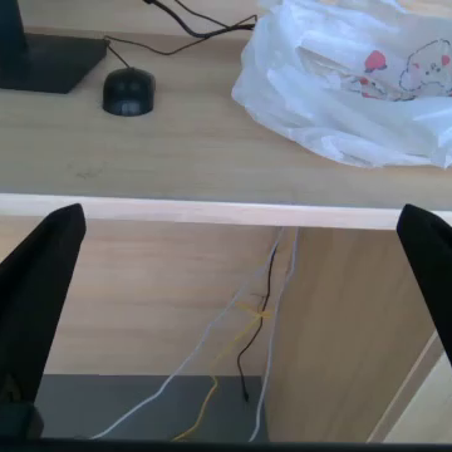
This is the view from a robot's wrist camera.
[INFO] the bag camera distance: 543 mm
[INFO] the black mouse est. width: 50 mm
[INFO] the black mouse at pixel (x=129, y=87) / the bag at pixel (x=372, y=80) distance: 328 mm
